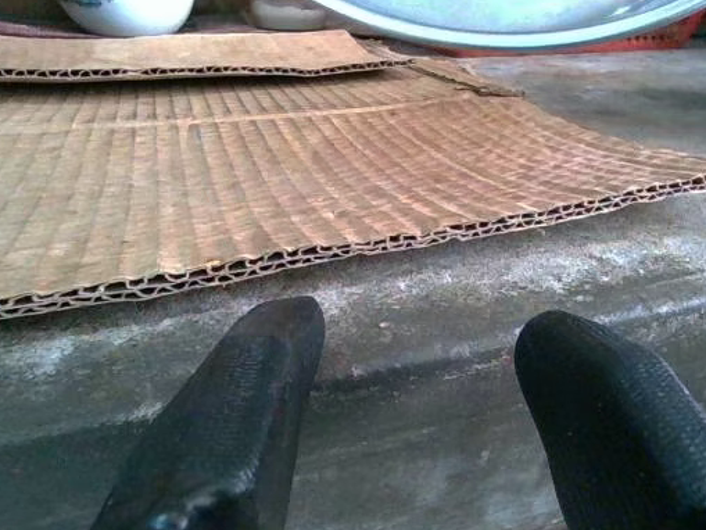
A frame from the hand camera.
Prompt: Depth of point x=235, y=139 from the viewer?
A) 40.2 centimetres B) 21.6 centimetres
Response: B

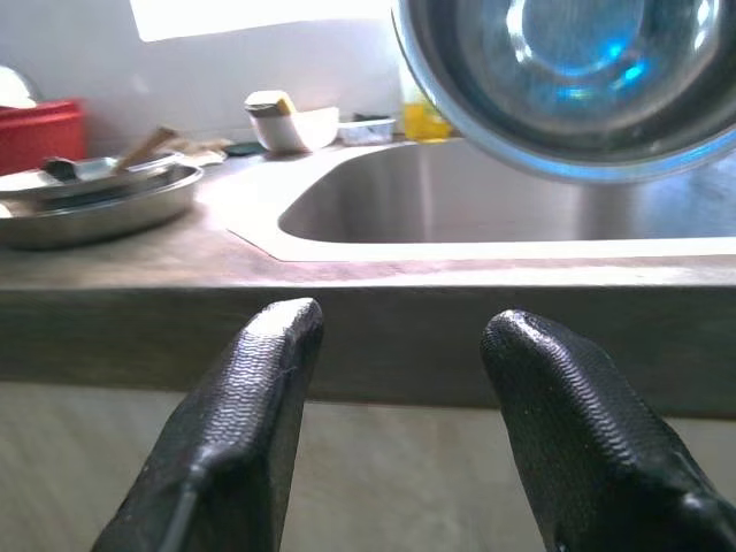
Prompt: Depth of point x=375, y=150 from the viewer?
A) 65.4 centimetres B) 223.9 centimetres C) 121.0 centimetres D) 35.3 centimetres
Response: A

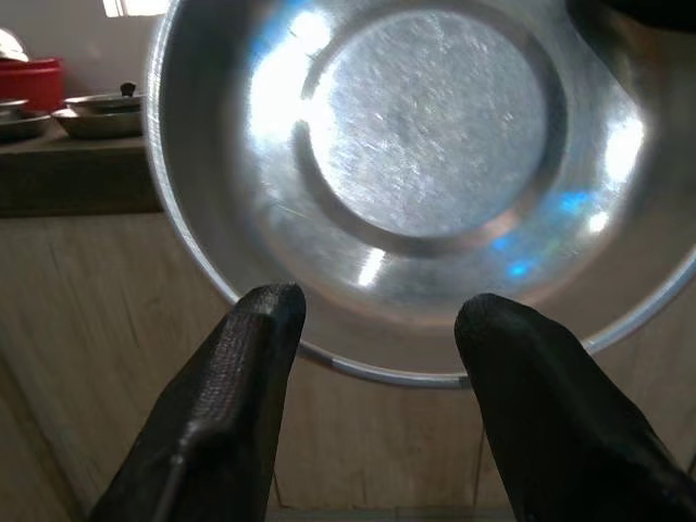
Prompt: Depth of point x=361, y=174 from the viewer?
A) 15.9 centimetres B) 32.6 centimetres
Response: A

